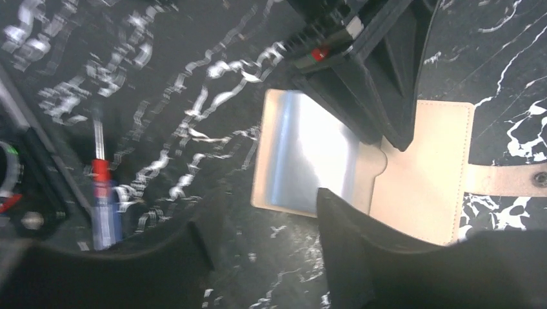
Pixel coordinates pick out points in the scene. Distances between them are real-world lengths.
| distance pixel (177, 22) to pixel (76, 111) | 15 cm |
| farther target (pixel (177, 22), pixel (151, 258)) | pixel (177, 22) |
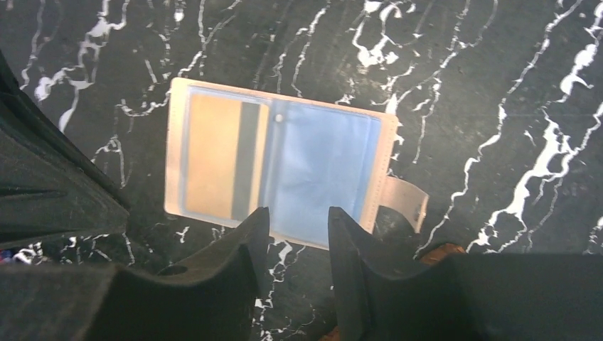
| distance pixel (166, 126) to pixel (355, 81) | 14 cm |
| farther target (pixel (550, 79), pixel (126, 265)) | pixel (126, 265) |
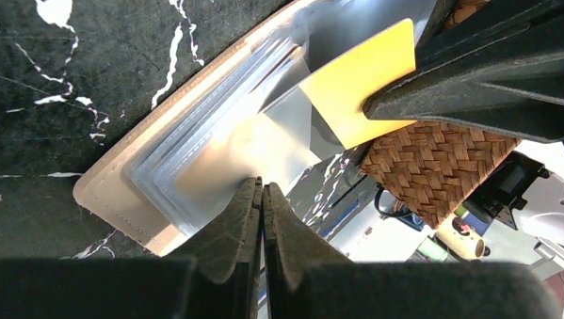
| distance pixel (333, 39) to pixel (60, 11) | 9 cm |
| farther target (pixel (60, 11), pixel (333, 39)) | pixel (333, 39) |
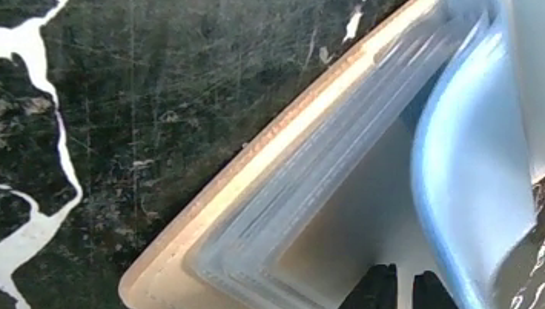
| distance pixel (343, 185) to pixel (114, 136) | 5 cm |
| farther target (pixel (507, 292), pixel (251, 103)) | pixel (507, 292) |
